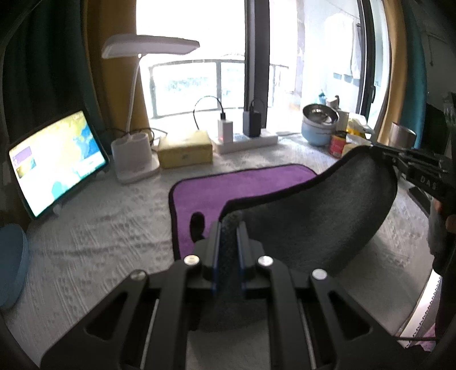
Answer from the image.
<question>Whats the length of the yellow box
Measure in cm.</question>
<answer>11.7</answer>
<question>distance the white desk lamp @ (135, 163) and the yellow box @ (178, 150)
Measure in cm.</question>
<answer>10.6</answer>
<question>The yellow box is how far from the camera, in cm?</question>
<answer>35.5</answer>
